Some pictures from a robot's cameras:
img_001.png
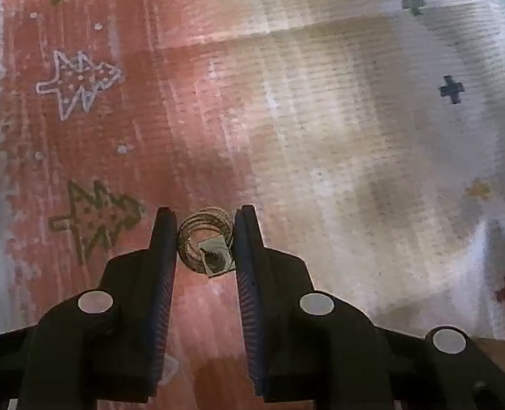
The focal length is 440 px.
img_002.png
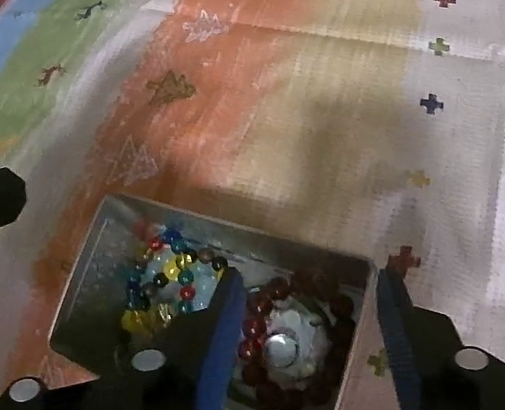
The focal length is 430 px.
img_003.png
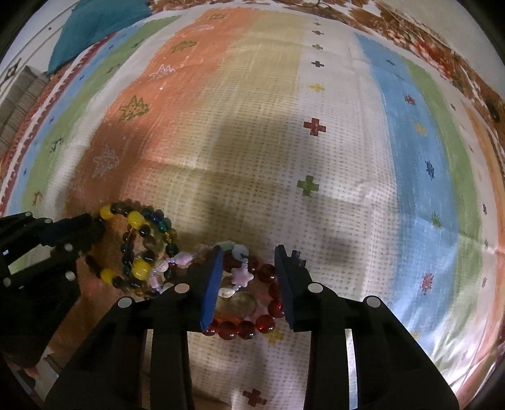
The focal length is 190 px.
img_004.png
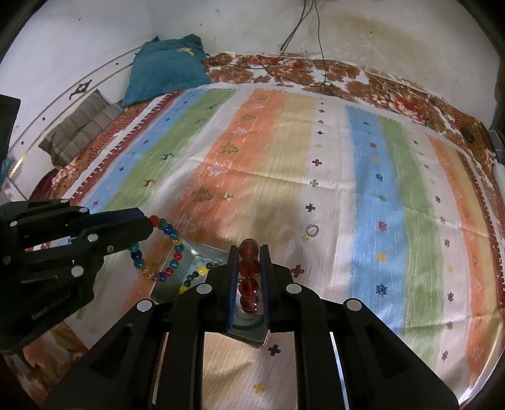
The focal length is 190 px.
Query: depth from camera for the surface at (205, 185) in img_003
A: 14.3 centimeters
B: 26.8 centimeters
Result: A: 14.3 centimeters
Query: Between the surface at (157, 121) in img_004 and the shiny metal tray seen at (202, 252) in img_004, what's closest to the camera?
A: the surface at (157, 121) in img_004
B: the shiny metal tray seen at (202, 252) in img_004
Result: B: the shiny metal tray seen at (202, 252) in img_004
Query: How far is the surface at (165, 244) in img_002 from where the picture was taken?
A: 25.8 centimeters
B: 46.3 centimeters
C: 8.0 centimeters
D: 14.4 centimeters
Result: A: 25.8 centimeters
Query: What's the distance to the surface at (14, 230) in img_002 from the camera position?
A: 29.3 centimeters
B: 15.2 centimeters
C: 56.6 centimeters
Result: A: 29.3 centimeters
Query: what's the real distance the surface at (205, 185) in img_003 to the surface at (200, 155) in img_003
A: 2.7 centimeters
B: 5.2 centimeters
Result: A: 2.7 centimeters
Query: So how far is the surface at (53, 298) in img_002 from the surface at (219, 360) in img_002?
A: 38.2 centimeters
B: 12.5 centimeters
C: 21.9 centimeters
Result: C: 21.9 centimeters
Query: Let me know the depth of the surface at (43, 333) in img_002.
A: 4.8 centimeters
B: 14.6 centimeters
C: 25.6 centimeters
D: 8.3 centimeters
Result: C: 25.6 centimeters
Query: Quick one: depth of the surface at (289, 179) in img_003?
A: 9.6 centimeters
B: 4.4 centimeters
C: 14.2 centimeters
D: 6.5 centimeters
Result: C: 14.2 centimeters
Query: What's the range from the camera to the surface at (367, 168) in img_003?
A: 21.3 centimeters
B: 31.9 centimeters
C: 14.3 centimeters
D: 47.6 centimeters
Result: C: 14.3 centimeters
